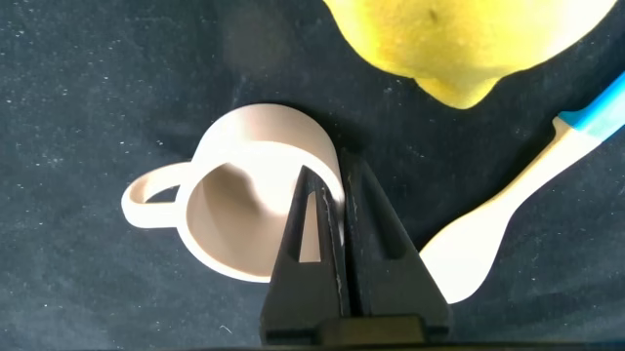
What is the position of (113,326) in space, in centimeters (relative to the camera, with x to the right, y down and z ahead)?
(-11.8, 9.3, 19.2)

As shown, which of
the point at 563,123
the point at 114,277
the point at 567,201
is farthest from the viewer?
the point at 114,277

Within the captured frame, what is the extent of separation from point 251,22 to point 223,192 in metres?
0.068

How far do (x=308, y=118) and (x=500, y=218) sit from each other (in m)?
0.102

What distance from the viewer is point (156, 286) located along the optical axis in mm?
172

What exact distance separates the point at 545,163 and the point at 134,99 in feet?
0.525

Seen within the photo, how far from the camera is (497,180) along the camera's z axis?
137mm

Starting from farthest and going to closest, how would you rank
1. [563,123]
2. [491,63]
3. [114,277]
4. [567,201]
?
[114,277]
[567,201]
[563,123]
[491,63]

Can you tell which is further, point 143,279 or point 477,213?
point 143,279

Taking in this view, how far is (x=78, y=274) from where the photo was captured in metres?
0.166

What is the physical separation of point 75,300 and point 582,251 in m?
0.275

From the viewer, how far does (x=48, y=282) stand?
169 mm

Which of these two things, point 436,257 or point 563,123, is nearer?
point 563,123

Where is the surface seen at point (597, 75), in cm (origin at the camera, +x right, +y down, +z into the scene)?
(10.4, -3.5, 11.2)

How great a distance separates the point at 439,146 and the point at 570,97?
0.161 feet

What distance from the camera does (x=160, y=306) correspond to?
182 millimetres

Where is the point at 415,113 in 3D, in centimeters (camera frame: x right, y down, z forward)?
(4.1, -2.3, 11.9)

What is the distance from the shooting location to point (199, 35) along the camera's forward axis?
0.341ft

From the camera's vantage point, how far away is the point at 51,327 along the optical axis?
19.1 cm

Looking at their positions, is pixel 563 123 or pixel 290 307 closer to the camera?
pixel 290 307

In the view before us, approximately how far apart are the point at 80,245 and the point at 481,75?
18.2 centimetres

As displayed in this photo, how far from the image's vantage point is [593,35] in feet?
0.344

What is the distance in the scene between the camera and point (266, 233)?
0.462 ft
